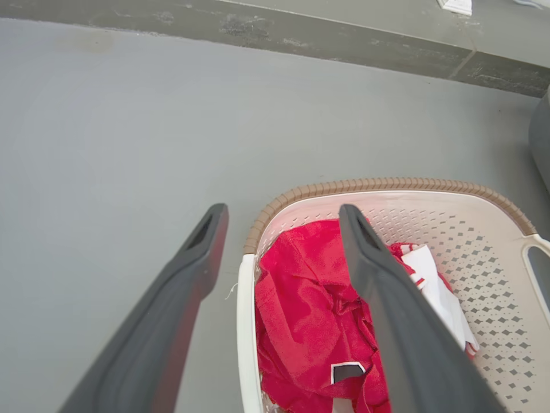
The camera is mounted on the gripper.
Operator: Say which is nearer to the lens: the surface at (83,244) or the surface at (401,319).
Robot: Closer: the surface at (401,319)
Operator: Given the surface at (73,329) and the surface at (452,283), return the one closer to the camera.
Robot: Closer: the surface at (73,329)
Operator: How far apart are the surface at (75,311) and the surface at (452,283) in real space, point to point?
Robot: Somewhere around 42.8 centimetres.
